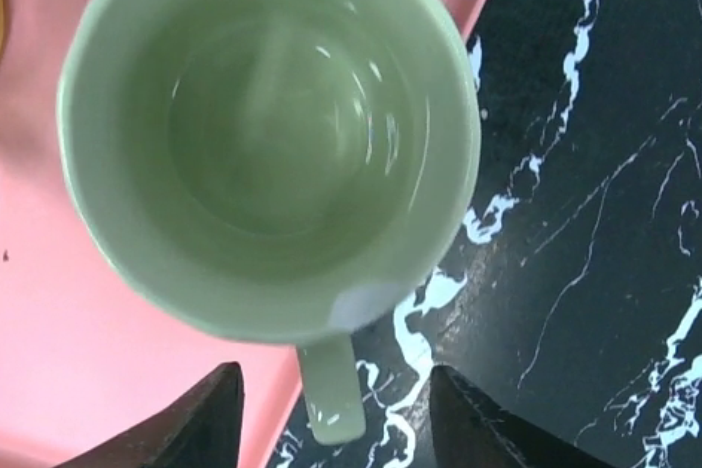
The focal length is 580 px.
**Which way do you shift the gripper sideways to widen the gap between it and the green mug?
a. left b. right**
b

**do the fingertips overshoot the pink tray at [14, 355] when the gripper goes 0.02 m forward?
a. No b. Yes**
a

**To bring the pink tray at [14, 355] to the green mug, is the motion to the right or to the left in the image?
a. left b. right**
b

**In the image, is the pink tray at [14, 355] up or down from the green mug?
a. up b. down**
b

